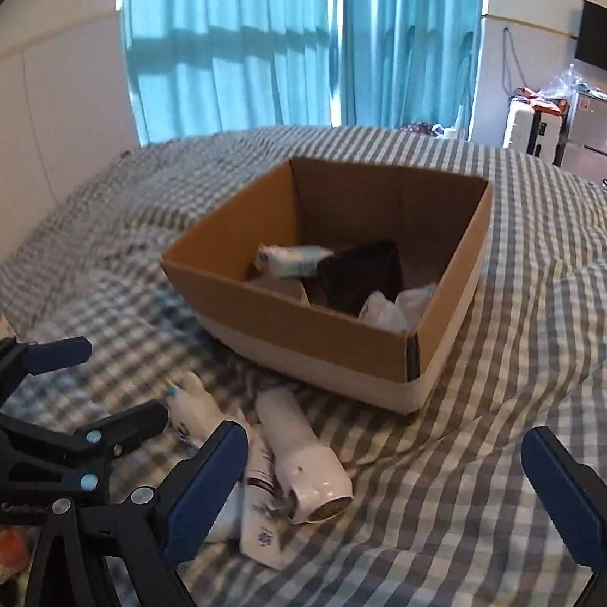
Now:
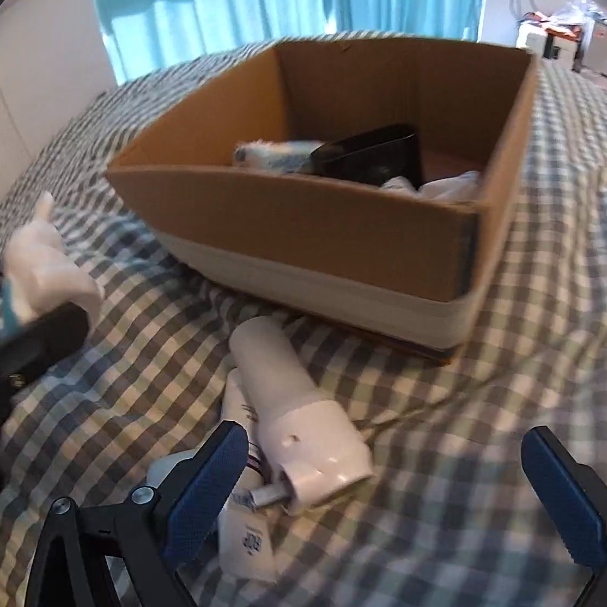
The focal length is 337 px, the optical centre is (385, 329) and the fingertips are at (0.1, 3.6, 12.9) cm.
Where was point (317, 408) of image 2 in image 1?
[316, 450]
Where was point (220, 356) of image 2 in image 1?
[245, 412]
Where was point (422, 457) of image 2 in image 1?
[390, 487]
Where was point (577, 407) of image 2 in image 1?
[504, 454]
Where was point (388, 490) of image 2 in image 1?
[366, 509]
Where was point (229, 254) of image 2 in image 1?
[254, 339]
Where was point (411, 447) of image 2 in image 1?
[383, 480]
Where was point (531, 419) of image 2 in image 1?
[469, 462]
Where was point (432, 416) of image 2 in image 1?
[399, 460]
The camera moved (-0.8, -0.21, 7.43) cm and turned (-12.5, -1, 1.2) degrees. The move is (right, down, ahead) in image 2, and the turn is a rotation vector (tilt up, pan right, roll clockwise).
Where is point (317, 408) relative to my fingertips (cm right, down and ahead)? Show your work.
In image 1: (316, 450)
Lens distortion: too large to triangulate
Depth by eye ≈ 13.9 cm
Right of the camera ≈ -2.9 cm
Down from the camera ≈ 3.4 cm
Offset = (right, down, depth) - fingertips = (-2.9, 3.4, 13.9) - (0.1, 3.6, 12.9) = (-3.0, -0.2, 1.0) cm
If I closed now, would that point be between the fingertips? maybe
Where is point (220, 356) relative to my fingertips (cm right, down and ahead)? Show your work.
In image 1: (245, 412)
Lens distortion: significant, but it mostly cancels in the depth
Corrected for the turn = (245, 412) rotated by (12.5, 1, -1.2) degrees = (257, 339)
Shift in x = 257 - 220 = 37 px
Pixels from centre = 257 - 385 = -128 px
Depth = (focal length × move right - pixels from centre × move ahead) / shift = (337 × (-0.8) - (-128) × 7.43) / 37 = (-269.6 - (-951.04)) / 37 = 681.44 / 37 = 18.4 cm
Right of the camera ≈ -9.9 cm
Down from the camera ≈ 1.6 cm
Offset = (right, down, depth) - fingertips = (-9.9, 1.6, 18.4) - (0.1, 3.6, 12.9) = (-10.0, -2.0, 5.5) cm
If I closed now, would that point be between the fingertips? no
